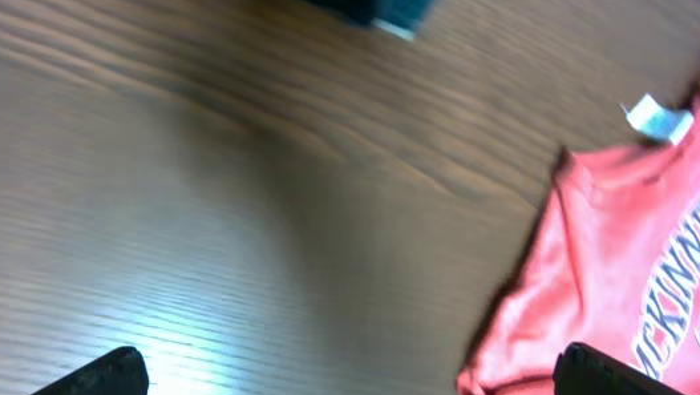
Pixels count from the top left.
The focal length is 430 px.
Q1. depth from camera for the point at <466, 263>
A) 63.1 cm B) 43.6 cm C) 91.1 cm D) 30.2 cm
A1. D)

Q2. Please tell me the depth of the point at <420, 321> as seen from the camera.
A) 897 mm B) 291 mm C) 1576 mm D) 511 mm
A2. B)

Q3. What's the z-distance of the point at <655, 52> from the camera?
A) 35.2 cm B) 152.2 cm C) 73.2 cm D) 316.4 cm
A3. A)

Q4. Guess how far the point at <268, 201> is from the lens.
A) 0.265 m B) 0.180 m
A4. A)

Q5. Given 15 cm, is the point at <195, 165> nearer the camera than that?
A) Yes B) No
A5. B)

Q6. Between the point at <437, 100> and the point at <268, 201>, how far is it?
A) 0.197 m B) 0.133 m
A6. B)

